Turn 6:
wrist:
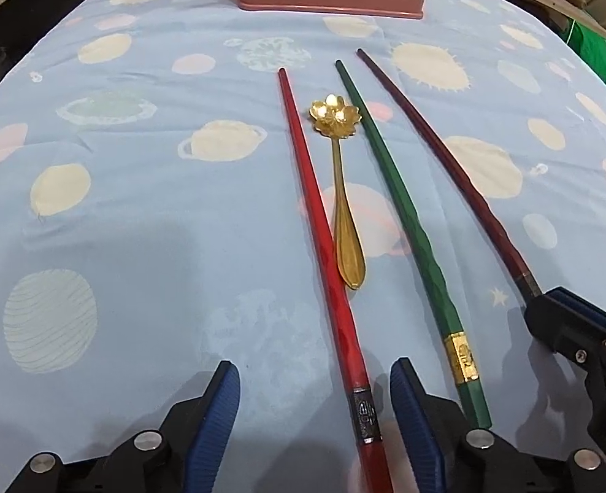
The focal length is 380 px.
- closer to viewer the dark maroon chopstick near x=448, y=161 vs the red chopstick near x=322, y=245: the red chopstick
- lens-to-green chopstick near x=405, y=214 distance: 170 mm
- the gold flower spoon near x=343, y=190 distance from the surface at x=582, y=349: 127 mm
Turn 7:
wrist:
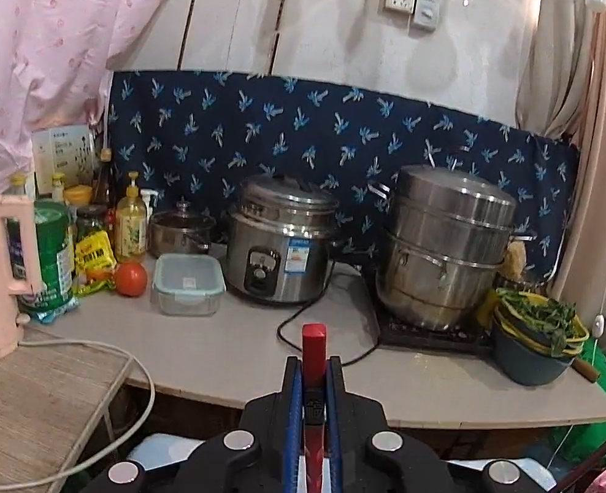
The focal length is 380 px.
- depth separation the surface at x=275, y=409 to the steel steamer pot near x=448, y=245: 608 mm
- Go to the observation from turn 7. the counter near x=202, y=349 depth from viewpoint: 652 mm
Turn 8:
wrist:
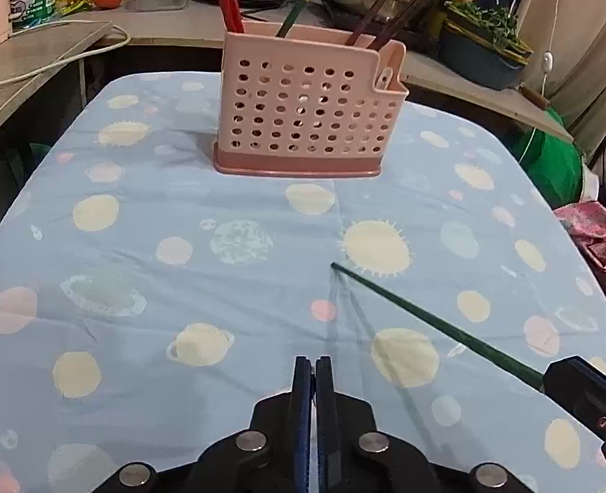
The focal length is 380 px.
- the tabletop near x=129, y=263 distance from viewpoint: 276 mm
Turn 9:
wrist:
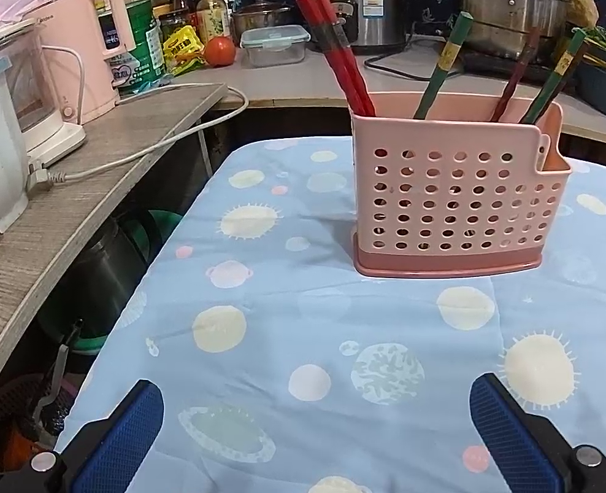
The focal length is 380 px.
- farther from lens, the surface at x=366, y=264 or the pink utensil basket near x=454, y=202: the surface at x=366, y=264
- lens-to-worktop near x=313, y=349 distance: 277 mm
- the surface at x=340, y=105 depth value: 583 mm
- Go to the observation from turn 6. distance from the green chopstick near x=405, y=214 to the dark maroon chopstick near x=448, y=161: 54 mm
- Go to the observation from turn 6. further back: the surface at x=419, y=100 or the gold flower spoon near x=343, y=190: the surface at x=419, y=100
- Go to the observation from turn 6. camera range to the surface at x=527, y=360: 137 mm
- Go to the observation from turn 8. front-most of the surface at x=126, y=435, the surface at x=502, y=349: the surface at x=126, y=435
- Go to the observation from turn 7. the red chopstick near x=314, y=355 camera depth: 108 mm
